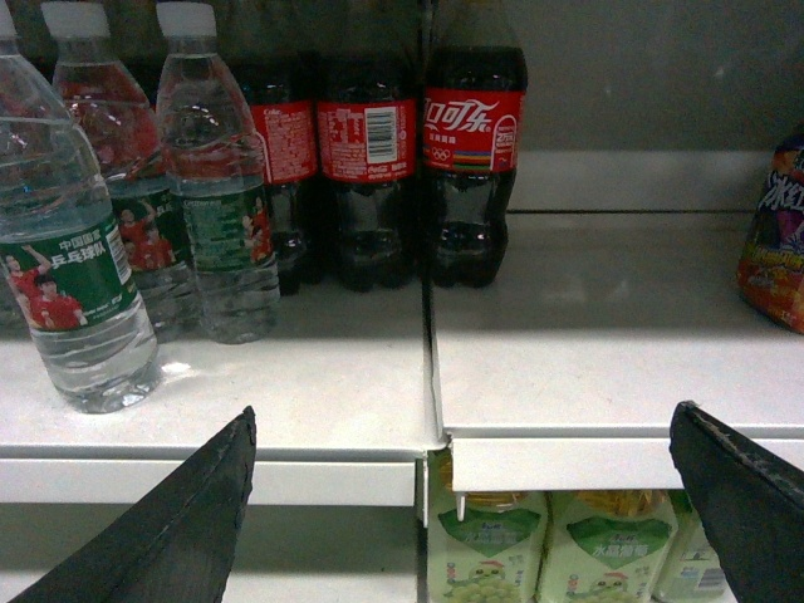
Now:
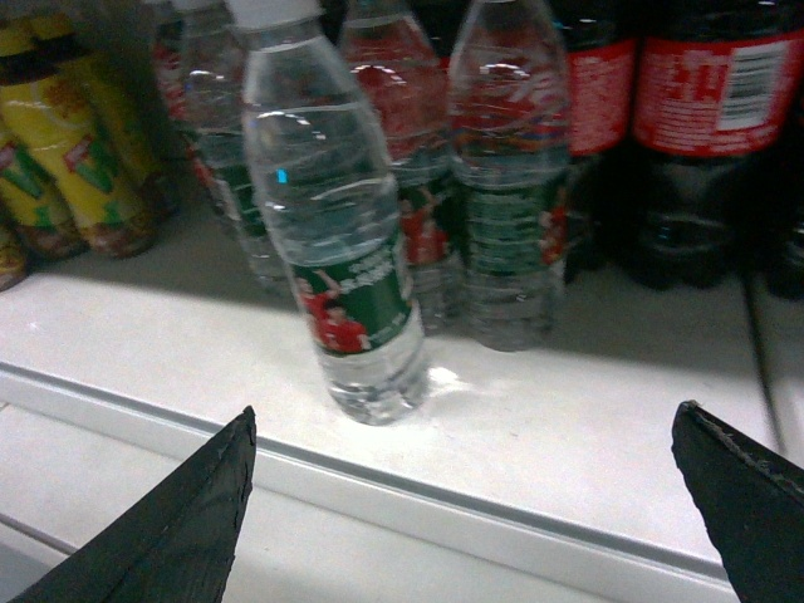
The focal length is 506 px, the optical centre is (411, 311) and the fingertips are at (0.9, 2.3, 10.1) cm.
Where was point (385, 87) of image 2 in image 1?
[99, 120]
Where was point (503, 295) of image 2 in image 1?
[221, 289]
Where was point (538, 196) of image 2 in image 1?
[238, 203]
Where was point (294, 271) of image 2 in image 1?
[1, 251]
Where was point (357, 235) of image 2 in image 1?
[64, 216]
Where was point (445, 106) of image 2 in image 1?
[156, 137]
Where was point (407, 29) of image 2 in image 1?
[117, 74]
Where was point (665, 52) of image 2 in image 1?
[326, 110]
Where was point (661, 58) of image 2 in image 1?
[325, 114]
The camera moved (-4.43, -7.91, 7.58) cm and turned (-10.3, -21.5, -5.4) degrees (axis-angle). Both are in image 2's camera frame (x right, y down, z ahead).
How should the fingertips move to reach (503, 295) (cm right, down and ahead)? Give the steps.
Match in image 1: (221, 289)
Lens distortion: small
Corrected for the turn = (221, 289) rotated by (10.3, 21.5, 5.4) degrees = (424, 191)
Disparity in y = 191 - 295 = -104 px
Pixels from centre = 191 - 311 = -120 px
Depth = (focal length * move down - pixels from centre * move ahead) / disparity = (506 * (-7.91) - (-120) * 7.58) / (-104) = (-4002.46 - (-909.6)) / (-104) = -3092.86 / (-104) = 29.7 cm
Right of the camera = (x - centre x) * depth / focal length = (503 - 411) * 29.7 / 506 = 5.4 cm
Down from the camera = (y - centre y) * depth / focal length = (295 - 311) * 29.7 / 506 = -0.9 cm
From the fingertips = (right, down, depth) - fingertips = (5.4, -0.9, 29.7) - (0.9, 2.3, 10.1) = (4.5, -3.2, 19.6) cm
If I closed now, would that point be between the fingertips? no
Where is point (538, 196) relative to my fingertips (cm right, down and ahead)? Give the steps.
Match in image 1: (238, 203)
Lens distortion: small
Corrected for the turn = (238, 203) rotated by (10.3, 21.5, 5.4) degrees = (446, 103)
Disparity in y = 103 - 196 = -93 px
Pixels from centre = 103 - 311 = -208 px
Depth = (focal length * move down - pixels from centre * move ahead) / disparity = (506 * (-7.91) - (-208) * 7.58) / (-93) = (-4002.46 - (-1576.64)) / (-93) = -2425.82 / (-93) = 26.1 cm
Right of the camera = (x - centre x) * depth / focal length = (538 - 411) * 26.1 / 506 = 6.6 cm
Down from the camera = (y - centre y) * depth / focal length = (196 - 311) * 26.1 / 506 = -5.9 cm
From the fingertips = (right, down, depth) - fingertips = (6.6, -5.9, 26.1) - (0.9, 2.3, 10.1) = (5.7, -8.2, 16.0) cm
If I closed now, would that point be between the fingertips? no
